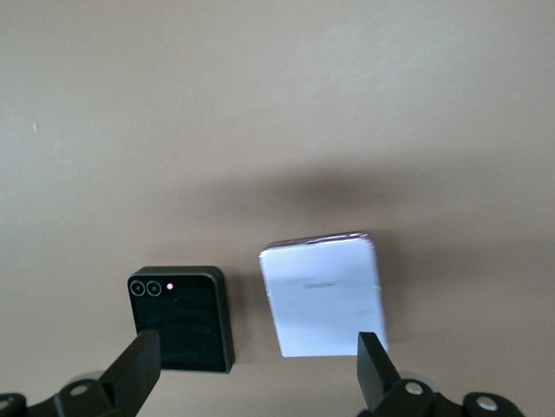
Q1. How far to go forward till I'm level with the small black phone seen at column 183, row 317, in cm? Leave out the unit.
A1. 8.3

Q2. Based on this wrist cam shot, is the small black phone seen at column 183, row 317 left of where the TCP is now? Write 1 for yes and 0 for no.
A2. 1

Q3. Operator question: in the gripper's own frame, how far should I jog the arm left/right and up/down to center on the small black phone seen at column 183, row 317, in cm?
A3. left 6.2, down 2.3

